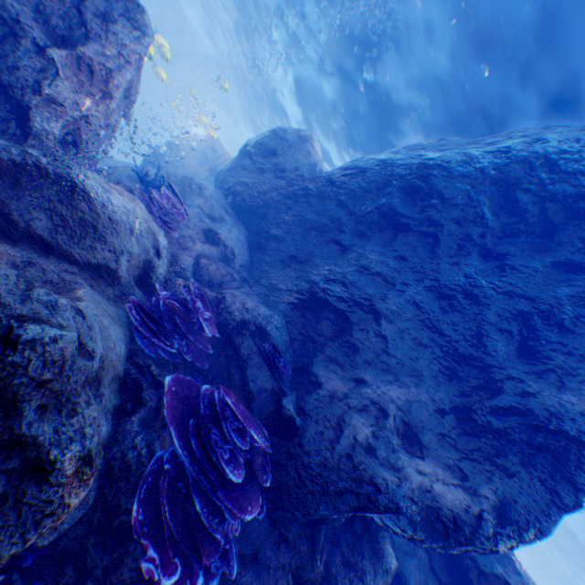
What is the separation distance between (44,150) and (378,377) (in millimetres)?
6446

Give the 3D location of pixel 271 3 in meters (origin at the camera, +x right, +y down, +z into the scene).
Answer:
(-1.11, -14.92, 15.09)

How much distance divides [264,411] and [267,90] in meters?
24.1

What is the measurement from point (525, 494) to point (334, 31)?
52.9 ft

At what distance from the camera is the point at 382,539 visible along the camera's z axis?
4.41 metres

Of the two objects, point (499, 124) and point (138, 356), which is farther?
point (499, 124)

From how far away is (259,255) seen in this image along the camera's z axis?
7.94 m

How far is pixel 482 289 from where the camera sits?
19.4 feet

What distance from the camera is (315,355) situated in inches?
223

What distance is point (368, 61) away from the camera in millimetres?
11594

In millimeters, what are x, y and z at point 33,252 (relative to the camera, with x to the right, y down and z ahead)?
(-3127, -480, 3529)

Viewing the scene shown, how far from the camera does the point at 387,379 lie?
5.19 m

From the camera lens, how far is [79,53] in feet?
14.2

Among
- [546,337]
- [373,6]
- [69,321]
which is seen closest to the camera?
[69,321]

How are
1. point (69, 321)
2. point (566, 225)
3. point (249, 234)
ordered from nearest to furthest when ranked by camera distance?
point (69, 321) < point (566, 225) < point (249, 234)

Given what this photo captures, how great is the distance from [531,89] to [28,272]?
11107 mm

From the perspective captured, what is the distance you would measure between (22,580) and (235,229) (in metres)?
7.08

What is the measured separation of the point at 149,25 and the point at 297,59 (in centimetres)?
1383

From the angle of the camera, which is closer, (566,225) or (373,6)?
(566,225)

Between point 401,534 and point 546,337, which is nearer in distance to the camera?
point 401,534

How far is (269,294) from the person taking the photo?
6.59m

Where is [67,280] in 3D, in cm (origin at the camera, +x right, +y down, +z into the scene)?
(-272, -15, 353)

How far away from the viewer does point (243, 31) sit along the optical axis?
19.7 meters
